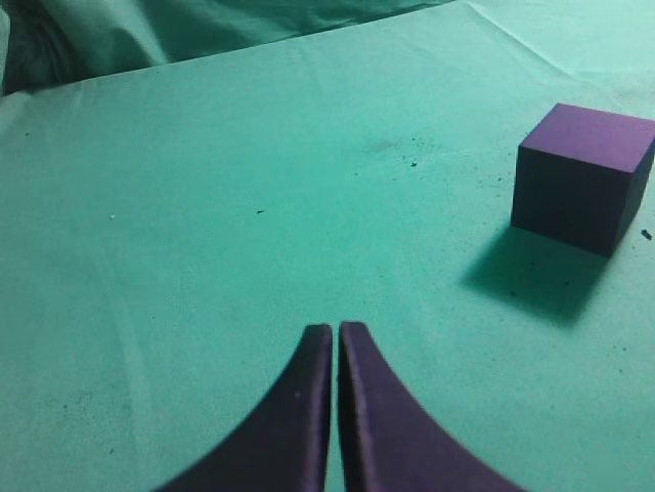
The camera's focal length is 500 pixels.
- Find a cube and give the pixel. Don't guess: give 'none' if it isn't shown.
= column 583, row 189
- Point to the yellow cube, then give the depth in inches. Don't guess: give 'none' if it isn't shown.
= none
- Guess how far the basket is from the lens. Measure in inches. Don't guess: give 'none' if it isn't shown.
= none
